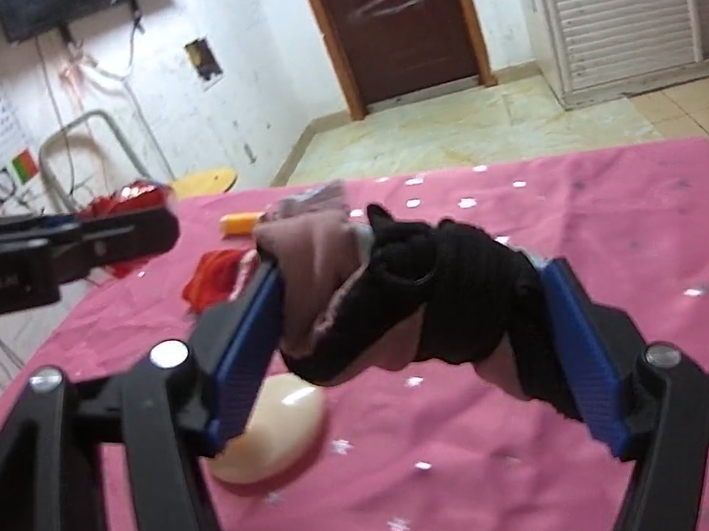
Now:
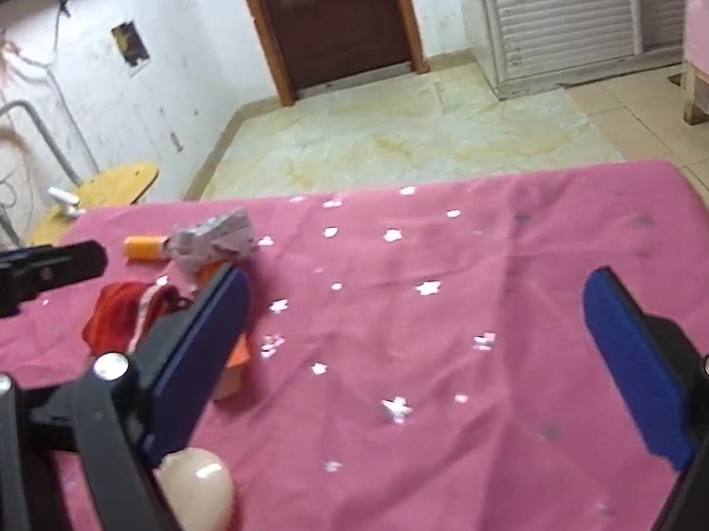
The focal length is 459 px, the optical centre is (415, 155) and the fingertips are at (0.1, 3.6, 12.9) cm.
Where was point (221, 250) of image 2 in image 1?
[319, 214]
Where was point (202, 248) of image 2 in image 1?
[301, 212]
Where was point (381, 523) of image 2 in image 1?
[454, 425]
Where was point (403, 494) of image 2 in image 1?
[475, 400]
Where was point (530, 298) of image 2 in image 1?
[585, 246]
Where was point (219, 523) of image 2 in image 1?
[306, 436]
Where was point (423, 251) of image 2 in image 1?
[495, 214]
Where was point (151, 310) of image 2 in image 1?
[250, 268]
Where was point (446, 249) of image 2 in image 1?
[513, 212]
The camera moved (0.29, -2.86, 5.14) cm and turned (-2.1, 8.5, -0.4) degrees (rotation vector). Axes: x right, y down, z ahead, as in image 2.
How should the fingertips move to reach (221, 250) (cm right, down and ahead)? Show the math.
Same point in image 1: (319, 214)
Lens distortion: too large to triangulate
Depth ≈ 26.5 cm
Right of the camera ≈ -12.1 cm
Down from the camera ≈ 5.9 cm
Offset = (right, down, depth) - fingertips = (-12.1, 5.9, 26.5) - (0.1, 3.6, 12.9) = (-12.2, 2.3, 13.6) cm
Would closing now pinch that exact spot? no
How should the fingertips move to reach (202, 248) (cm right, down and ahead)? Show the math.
Same point in image 1: (301, 212)
Lens distortion: too large to triangulate
Depth ≈ 25.7 cm
Right of the camera ≈ -13.1 cm
Down from the camera ≈ 5.7 cm
Offset = (right, down, depth) - fingertips = (-13.1, 5.7, 25.7) - (0.1, 3.6, 12.9) = (-13.2, 2.1, 12.8) cm
Would closing now pinch that exact spot? no
